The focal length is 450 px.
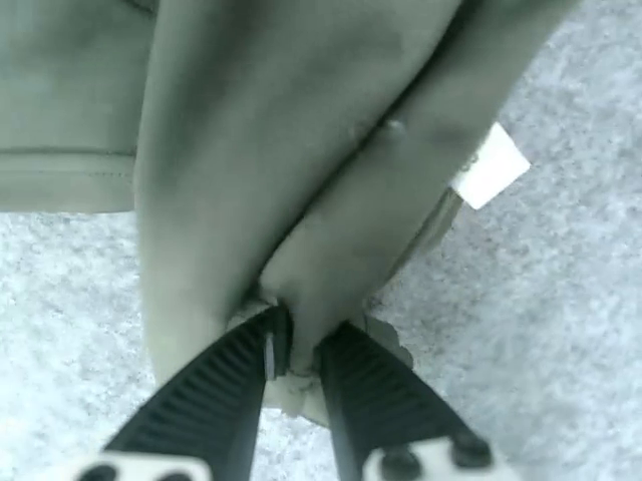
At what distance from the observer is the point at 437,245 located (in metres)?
0.154

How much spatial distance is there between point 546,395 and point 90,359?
0.580 ft

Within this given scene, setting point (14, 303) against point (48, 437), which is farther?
point (48, 437)

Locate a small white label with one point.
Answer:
(489, 167)

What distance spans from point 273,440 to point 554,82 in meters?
0.166

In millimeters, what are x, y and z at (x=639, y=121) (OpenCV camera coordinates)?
(98, -37, 139)

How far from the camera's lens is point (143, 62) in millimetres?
130

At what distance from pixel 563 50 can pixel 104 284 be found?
164mm

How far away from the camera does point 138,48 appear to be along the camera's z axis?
0.130 metres

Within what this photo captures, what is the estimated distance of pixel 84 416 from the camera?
18.3 cm

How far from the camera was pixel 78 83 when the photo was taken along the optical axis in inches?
5.28

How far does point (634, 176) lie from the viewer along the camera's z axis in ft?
0.478

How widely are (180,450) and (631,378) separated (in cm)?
17.6

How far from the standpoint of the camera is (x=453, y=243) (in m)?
0.155

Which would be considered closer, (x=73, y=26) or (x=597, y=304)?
(x=73, y=26)

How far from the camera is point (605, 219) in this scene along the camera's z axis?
152mm

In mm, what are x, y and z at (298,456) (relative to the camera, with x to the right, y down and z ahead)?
(-9, 90, 192)

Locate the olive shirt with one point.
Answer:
[302, 150]

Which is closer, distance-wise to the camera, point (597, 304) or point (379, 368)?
point (379, 368)
